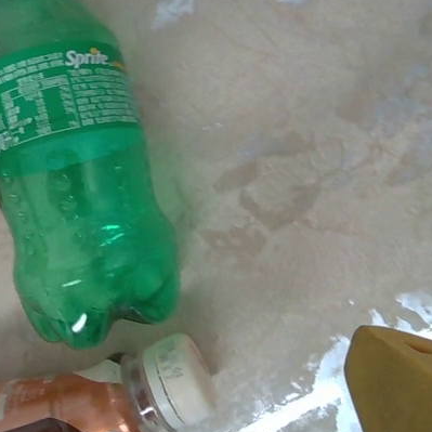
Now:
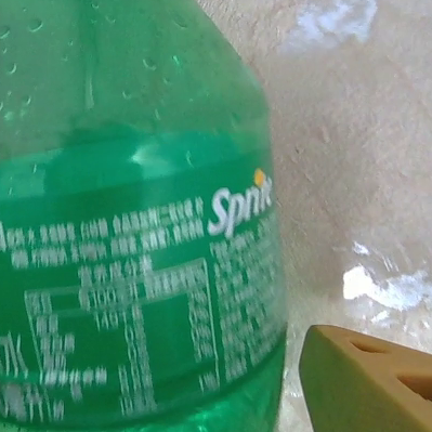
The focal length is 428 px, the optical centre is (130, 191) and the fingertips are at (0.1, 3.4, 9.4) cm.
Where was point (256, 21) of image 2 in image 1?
[137, 16]
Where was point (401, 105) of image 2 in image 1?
[218, 40]
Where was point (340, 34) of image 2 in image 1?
[179, 12]
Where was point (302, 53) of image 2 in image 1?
[162, 26]
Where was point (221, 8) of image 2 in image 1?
[120, 14]
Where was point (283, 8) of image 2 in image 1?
[148, 7]
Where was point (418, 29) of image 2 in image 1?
[217, 1]
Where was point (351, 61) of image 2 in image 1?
[187, 24]
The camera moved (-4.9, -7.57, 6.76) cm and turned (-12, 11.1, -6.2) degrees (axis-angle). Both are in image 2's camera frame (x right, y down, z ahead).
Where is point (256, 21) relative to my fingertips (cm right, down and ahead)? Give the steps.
Match in image 1: (137, 16)
Lens distortion: small
With the camera's turn undone = (137, 16) rotated by (12, -11.1, 6.2) degrees = (76, -106)
Shift in x = 76 - 256 = -180 px
Pixels from centre = 76 - 130 = -54 px
Depth = (focal length * move right - pixels from centre * move ahead) / shift = (428 * (-4.9) - (-54) * 6.76) / (-180) = (-2097.2 - (-365.04)) / (-180) = -1732.16 / (-180) = 9.6 cm
Right of the camera = (x - centre x) * depth / focal length = (256 - 130) * 9.6 / 428 = 2.8 cm
Down from the camera = (y - centre y) * depth / focal length = (21 - 191) * 9.6 / 428 = -3.8 cm
Offset = (right, down, depth) - fingertips = (2.8, -3.8, 9.6) - (0.1, 3.4, 9.4) = (2.7, -7.2, 0.2) cm
Between the fingers? no
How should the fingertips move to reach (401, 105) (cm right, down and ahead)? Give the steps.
Match in image 1: (218, 40)
Lens distortion: small
With the camera's turn undone = (218, 40) rotated by (12, -11.1, 6.2) degrees = (160, -58)
Shift in x = 160 - 401 = -241 px
Pixels from centre = 160 - 130 = 30 px
Depth = (focal length * move right - pixels from centre * move ahead) / shift = (428 * (-4.9) - 30 * 6.76) / (-241) = (-2097.2 - 202.8) / (-241) = -2300 / (-241) = 9.5 cm
Right of the camera = (x - centre x) * depth / focal length = (401 - 130) * 9.5 / 428 = 6.0 cm
Down from the camera = (y - centre y) * depth / focal length = (105 - 191) * 9.5 / 428 = -1.9 cm
Offset = (right, down, depth) - fingertips = (6.0, -1.9, 9.5) - (0.1, 3.4, 9.4) = (5.9, -5.3, 0.1) cm
Between the fingers? no
